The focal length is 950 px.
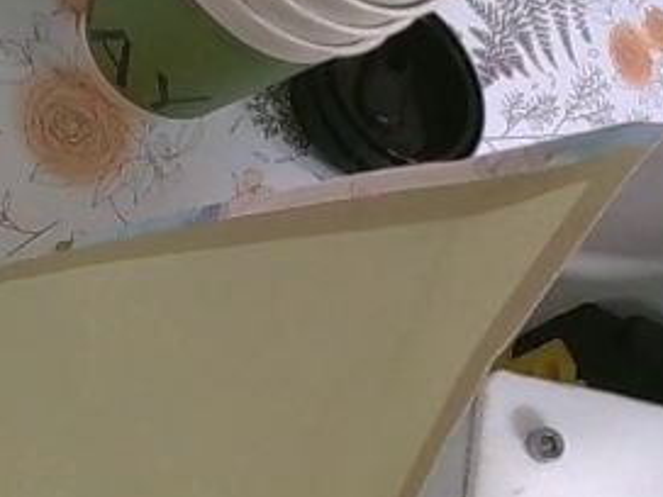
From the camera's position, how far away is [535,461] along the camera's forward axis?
14.7 cm

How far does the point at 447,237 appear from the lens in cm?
11.0

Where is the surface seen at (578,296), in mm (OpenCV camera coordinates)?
(58, 11, 222)

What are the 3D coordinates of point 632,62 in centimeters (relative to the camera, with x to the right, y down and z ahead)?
(18.3, -11.3, 58.5)

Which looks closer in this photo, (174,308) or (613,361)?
(174,308)

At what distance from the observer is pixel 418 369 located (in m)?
0.104

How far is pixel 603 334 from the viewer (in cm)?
21.6

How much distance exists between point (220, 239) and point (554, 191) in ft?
0.188

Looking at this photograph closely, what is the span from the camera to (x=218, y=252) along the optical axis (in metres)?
0.142

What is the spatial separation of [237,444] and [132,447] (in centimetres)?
2.6

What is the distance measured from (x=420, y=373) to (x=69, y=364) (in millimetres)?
85

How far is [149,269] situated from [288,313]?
0.039 metres

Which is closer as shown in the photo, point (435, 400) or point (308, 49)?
point (435, 400)

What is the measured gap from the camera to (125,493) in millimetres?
140

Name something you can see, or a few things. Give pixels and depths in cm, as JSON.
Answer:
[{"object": "loose black lid", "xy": [383, 98], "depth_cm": 42.9}]

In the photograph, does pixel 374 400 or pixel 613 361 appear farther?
pixel 613 361

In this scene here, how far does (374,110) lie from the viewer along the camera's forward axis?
1.389 feet

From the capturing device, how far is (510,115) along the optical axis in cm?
50.8
